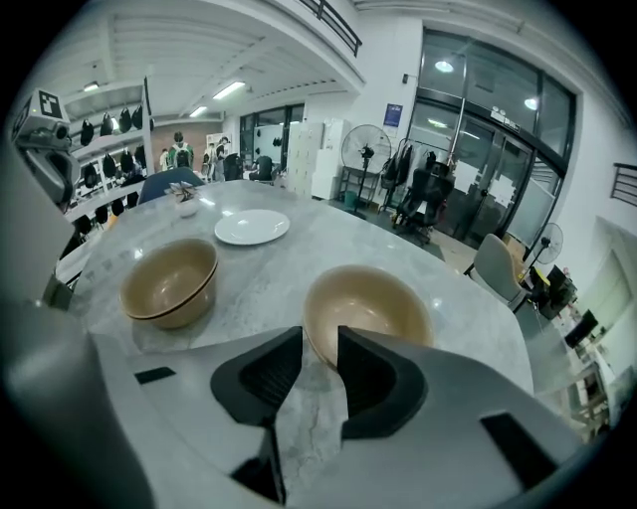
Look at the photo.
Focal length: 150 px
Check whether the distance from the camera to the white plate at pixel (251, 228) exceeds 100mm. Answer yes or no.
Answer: Yes.
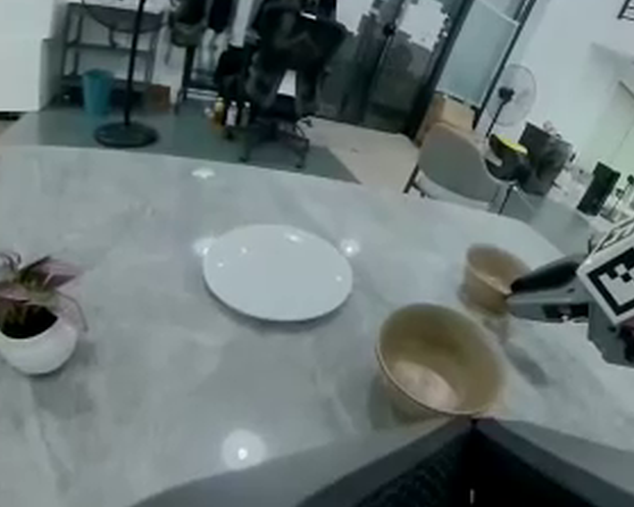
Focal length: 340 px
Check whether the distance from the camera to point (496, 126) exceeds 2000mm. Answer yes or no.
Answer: Yes.
